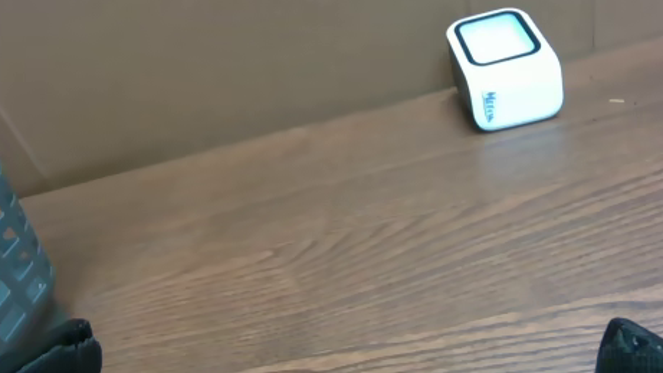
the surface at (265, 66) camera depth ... 24.2 in
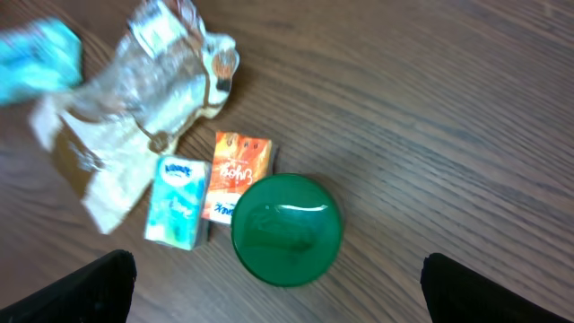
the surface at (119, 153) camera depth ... 10.7 in
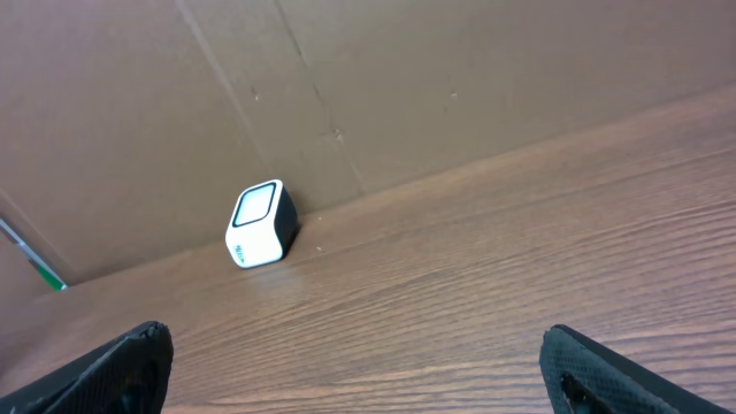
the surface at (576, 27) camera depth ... 19.4 in
